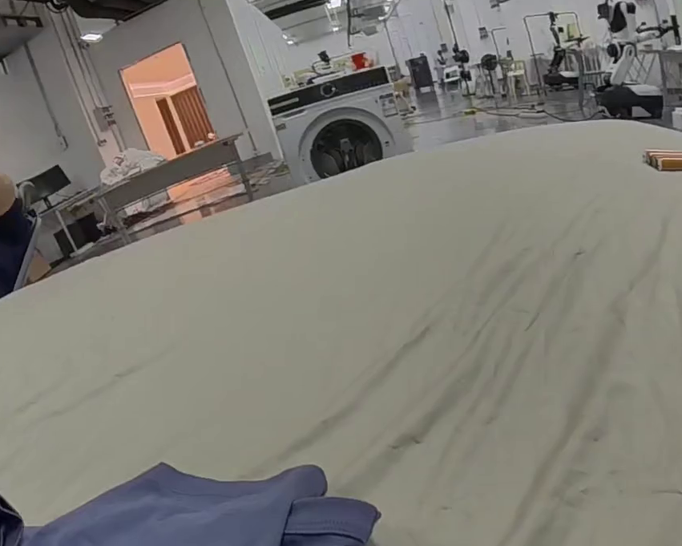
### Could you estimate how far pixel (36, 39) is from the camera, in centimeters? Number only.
543.7

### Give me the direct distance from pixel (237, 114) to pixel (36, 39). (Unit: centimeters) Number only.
344.5

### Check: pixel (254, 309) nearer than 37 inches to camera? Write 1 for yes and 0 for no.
1

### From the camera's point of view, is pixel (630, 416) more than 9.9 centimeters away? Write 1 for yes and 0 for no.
1

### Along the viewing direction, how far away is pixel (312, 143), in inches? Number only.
86.8

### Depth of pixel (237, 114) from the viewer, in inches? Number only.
267.4

